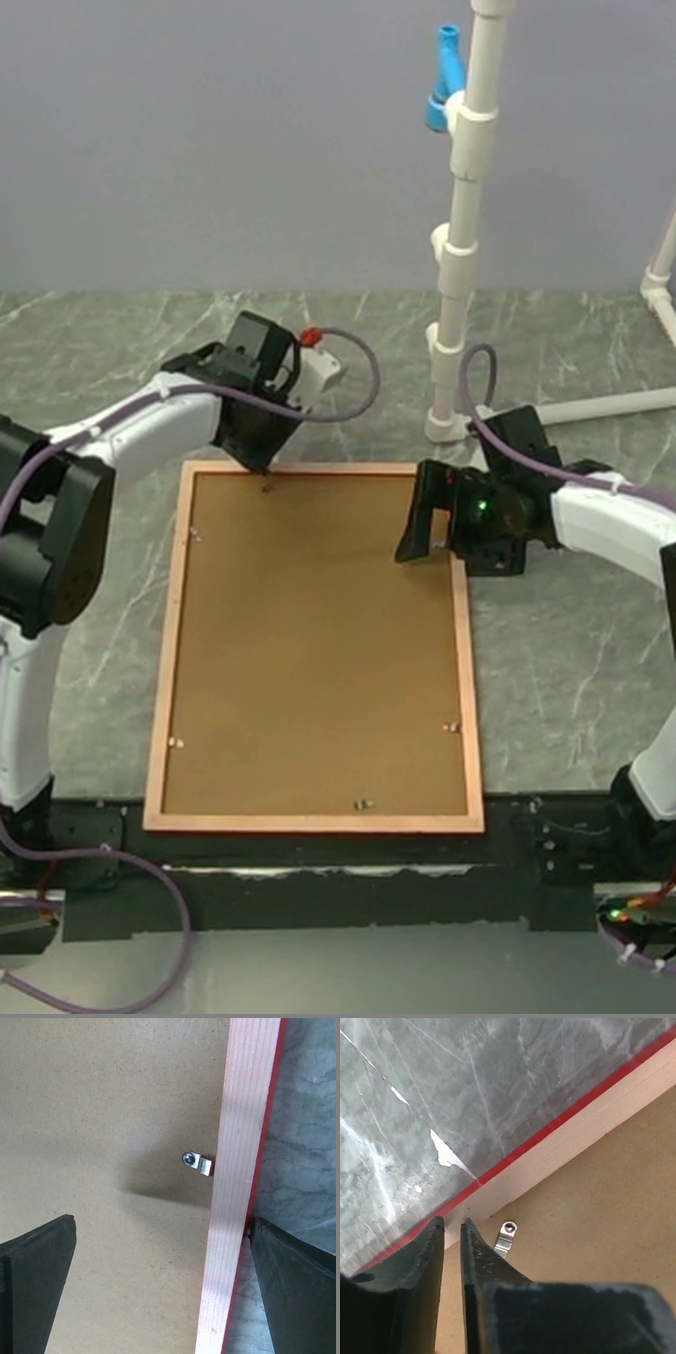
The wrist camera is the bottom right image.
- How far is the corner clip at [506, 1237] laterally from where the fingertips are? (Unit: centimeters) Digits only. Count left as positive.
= -2.8
